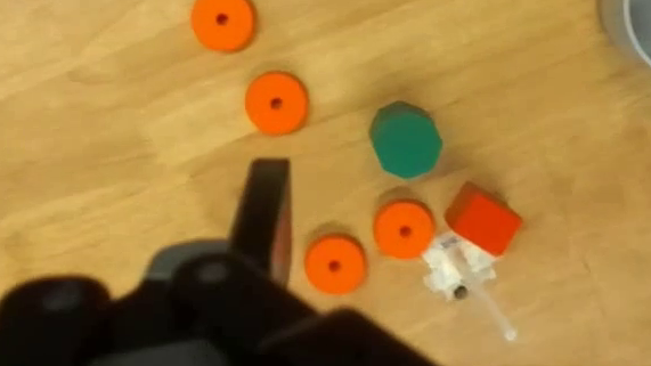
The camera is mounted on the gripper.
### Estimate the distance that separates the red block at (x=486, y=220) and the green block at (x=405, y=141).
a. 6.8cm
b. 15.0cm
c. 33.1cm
a

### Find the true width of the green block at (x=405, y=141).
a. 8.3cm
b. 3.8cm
b

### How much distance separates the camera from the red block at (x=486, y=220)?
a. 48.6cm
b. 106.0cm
a

